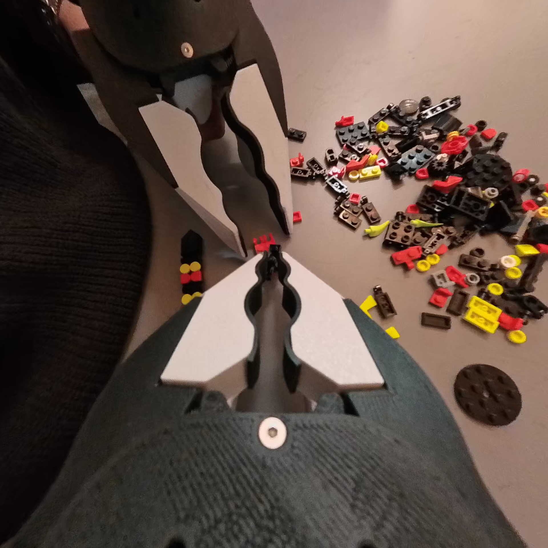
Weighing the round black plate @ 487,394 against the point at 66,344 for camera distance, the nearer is the round black plate @ 487,394.
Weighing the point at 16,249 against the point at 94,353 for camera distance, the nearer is the point at 16,249.
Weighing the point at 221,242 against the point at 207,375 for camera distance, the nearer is the point at 207,375.
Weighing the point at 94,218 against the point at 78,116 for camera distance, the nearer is the point at 94,218.
